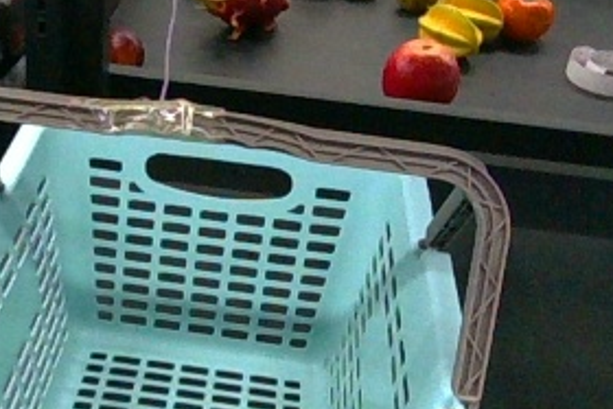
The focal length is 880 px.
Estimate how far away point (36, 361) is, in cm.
64.0
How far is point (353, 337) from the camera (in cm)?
66.1
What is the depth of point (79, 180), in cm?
66.9
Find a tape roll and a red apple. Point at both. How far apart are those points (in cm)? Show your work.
Tape roll: at (611, 75), depth ≈ 124.1 cm
Red apple: at (421, 68), depth ≈ 111.4 cm
Offset in the image plane ≈ 30.8 cm
Depth offset = 124.1 - 111.4 = 12.7 cm
Distance = √(offset in the image plane² + depth offset²) = √(30.8² + 12.7²) = 33.3 cm
